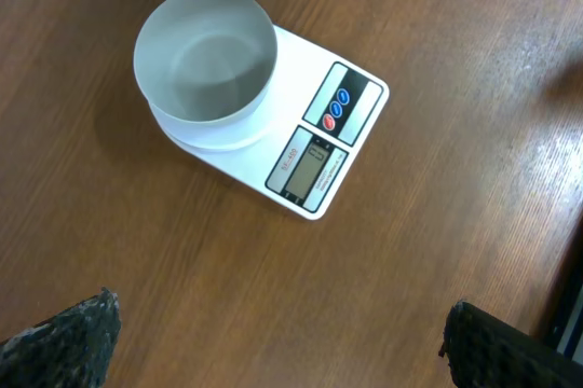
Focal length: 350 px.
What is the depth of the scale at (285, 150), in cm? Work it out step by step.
Real span: about 15.1 cm
Edges: (229, 174), (304, 40)
Span in the image = sqrt((304 - 229)^2 + (174 - 40)^2) = 154 px
Depth = focal length * real span / span in the image = 350 * 15.1 / 154 = 34.3 cm
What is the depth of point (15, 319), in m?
0.354
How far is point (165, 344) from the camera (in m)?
0.339
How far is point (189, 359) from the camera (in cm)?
33.5
